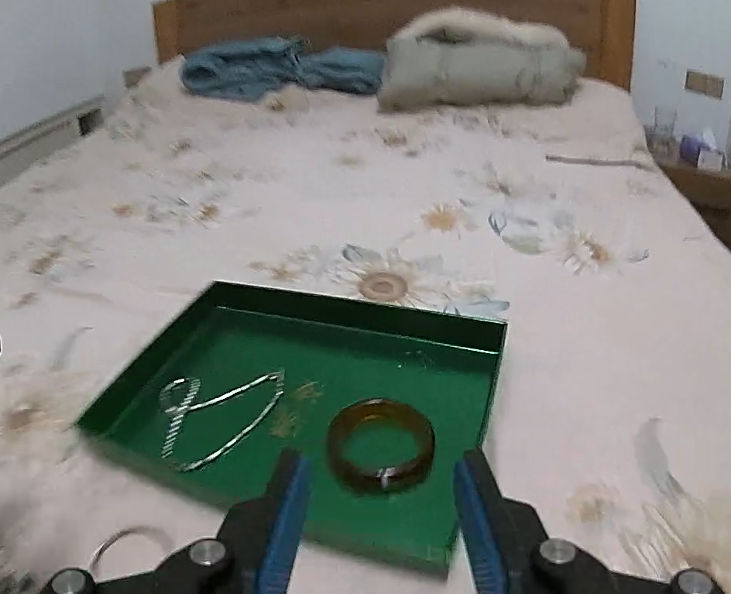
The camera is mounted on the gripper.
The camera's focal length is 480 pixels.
Query: In this picture, how far from the camera is the surface at (344,257)?
Result: 56.2 centimeters.
Query: camera to the surface at (682,52) distance pls
Result: 125.6 centimeters.
Query: closer to camera: the surface at (724,537) or the surface at (18,350)?
Result: The surface at (724,537).
Query: I need the depth offset of the surface at (675,237) relative to the surface at (640,324), please.
Result: 17.2 centimeters.
Query: Estimate depth: the surface at (420,500).
Result: 28.8 centimeters.
